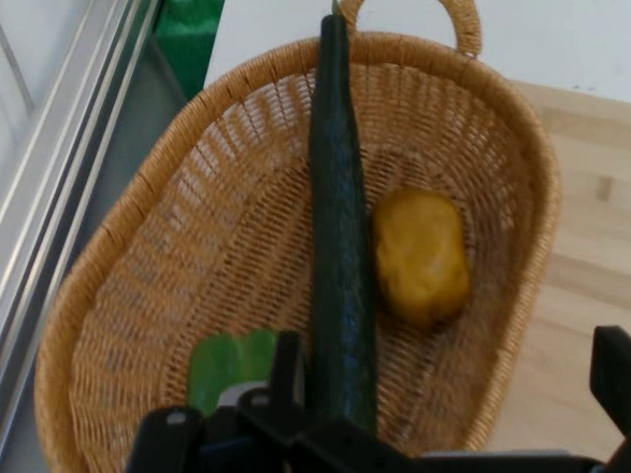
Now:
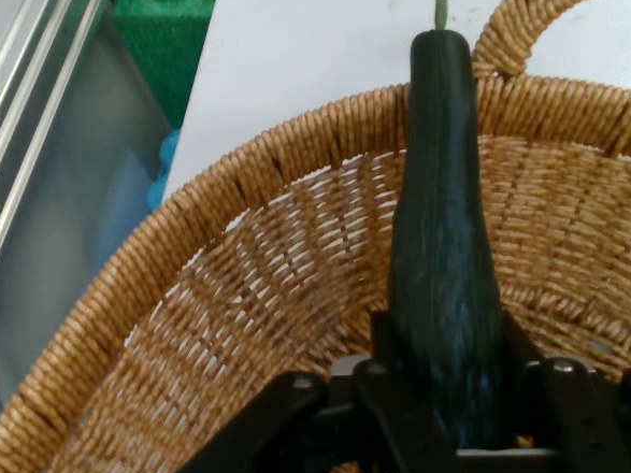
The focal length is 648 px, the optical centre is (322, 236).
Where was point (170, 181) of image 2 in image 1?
hidden
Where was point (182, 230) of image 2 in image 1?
[203, 110]
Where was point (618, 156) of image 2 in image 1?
[404, 67]
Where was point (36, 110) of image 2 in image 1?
[113, 92]
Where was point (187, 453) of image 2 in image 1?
[210, 223]
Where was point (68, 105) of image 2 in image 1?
[131, 93]
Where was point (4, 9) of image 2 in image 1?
[90, 32]
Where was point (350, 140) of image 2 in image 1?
[280, 68]
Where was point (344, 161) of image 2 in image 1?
[279, 80]
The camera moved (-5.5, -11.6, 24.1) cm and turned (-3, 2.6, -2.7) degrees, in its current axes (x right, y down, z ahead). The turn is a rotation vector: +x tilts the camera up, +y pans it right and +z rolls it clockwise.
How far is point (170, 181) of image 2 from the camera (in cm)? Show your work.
Match in image 1: hidden, so can't triangulate
Depth by eye ≈ 33.6 cm
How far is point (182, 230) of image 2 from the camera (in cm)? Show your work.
Match in image 1: (203, 110)
Lens distortion: small
With the camera's turn undone = (203, 110) rotated by (3, -2.6, 2.7) degrees = (178, 67)
Shift in y = 67 - 230 = -163 px
Pixels from centre = 67 - 236 = -169 px
Depth = (focal length * move down - pixels from centre * move ahead) / shift = (648 * (-11.6) - (-169) * 24.1) / (-163) = (-7516.8 - (-4072.9)) / (-163) = -3443.9 / (-163) = 21.1 cm
